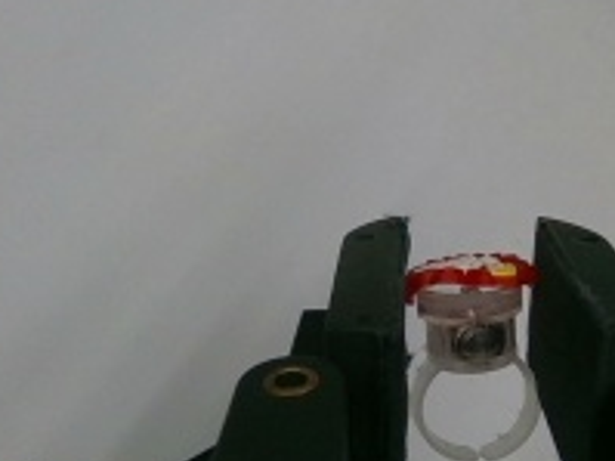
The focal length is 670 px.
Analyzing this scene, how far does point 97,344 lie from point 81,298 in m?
0.016

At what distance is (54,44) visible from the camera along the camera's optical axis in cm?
27.0

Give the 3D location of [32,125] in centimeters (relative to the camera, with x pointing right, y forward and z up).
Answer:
(-9.5, 25.3, 3.7)

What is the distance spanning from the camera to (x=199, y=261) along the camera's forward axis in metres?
0.227

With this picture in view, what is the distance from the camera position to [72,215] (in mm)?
236

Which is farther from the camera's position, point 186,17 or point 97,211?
point 186,17

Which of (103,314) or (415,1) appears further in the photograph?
(415,1)

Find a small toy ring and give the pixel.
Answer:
[468, 326]

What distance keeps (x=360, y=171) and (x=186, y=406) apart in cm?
9.7

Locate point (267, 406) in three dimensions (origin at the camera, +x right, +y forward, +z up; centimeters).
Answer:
(-0.4, 6.5, -1.7)

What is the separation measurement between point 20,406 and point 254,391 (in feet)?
0.540

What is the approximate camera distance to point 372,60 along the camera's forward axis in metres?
0.262

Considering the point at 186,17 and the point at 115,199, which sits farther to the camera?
the point at 186,17

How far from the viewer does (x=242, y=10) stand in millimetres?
275

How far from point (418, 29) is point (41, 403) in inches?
7.45

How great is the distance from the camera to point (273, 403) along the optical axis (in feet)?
0.214

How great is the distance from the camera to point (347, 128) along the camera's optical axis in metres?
0.248

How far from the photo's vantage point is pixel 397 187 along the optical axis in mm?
236
